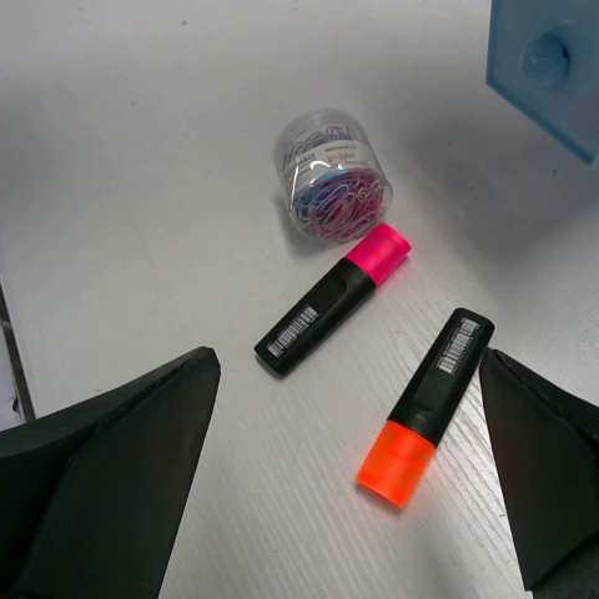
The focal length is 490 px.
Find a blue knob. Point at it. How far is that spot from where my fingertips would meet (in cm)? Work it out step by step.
Where the fingertips would meet: at (347, 361), depth ~ 14.9 cm
Blue knob: at (544, 59), depth ~ 18.9 cm
Ahead = object depth - fingertip depth = 18.9 - 14.9 = 4.0 cm
Right of the fingertips ~ 7.5 cm
Down from the fingertips ~ -11.3 cm
Total distance = sqrt(ahead**2 + right**2 + down**2) = sqrt(4.0**2 + 7.5**2 + (-11.3)**2) = 14.1 cm
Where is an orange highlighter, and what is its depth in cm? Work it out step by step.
Position in the image: (406, 446)
Edges: (379, 494), (477, 314)
Span in the image = sqrt((477 - 379)**2 + (494 - 314)**2) = 205 px
Physical span ~ 10.4 cm
Distance from the camera = focal length * physical span / span in the image = 490 * 10.4 / 205 = 24.9 cm
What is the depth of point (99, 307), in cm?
30.4
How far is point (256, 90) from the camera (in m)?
0.382
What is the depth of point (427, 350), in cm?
26.6
